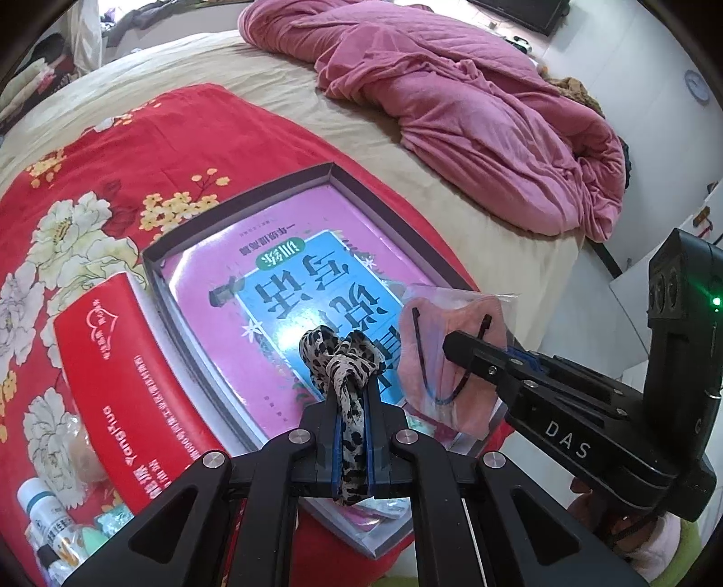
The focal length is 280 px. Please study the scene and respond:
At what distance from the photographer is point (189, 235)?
21.9 centimetres

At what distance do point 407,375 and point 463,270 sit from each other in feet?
0.52

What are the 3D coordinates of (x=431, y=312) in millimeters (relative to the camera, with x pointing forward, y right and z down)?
(178, 49, 2)

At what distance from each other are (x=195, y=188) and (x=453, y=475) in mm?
349

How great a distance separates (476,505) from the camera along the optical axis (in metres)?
0.06

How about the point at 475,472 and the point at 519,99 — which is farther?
the point at 519,99

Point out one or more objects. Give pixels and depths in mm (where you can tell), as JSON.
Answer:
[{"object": "shallow dark-rimmed box", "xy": [253, 206], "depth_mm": 254}, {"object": "clear bag", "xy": [425, 361]}, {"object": "knotted leopard-print scarf", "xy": [344, 357], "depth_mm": 120}, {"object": "red floral blanket", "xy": [113, 158]}, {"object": "red tissue box", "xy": [122, 361], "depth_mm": 106}, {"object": "crumpled pink quilt", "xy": [452, 104], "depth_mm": 312}]

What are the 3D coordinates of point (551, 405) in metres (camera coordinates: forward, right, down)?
(0.078, 0.070, 0.035)

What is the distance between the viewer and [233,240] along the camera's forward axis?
0.24 metres

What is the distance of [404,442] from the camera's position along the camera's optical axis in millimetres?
76

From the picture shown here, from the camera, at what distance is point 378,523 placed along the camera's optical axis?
0.533 ft

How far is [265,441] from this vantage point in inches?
7.02

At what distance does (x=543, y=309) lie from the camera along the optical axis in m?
0.34

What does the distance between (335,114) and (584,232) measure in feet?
2.15

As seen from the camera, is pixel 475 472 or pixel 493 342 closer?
pixel 475 472

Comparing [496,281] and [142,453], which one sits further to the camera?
[496,281]

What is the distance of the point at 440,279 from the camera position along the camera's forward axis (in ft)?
0.89

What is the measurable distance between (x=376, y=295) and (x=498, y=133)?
0.32m
